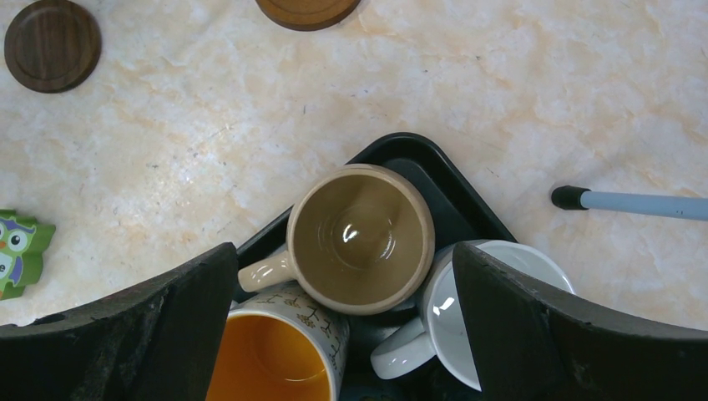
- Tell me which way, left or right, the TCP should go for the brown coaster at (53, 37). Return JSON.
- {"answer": "left"}
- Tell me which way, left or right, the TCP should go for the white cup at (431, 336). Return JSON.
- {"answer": "right"}
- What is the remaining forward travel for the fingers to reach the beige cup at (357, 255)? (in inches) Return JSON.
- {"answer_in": 3}
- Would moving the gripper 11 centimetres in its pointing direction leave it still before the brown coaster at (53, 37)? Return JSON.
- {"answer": true}
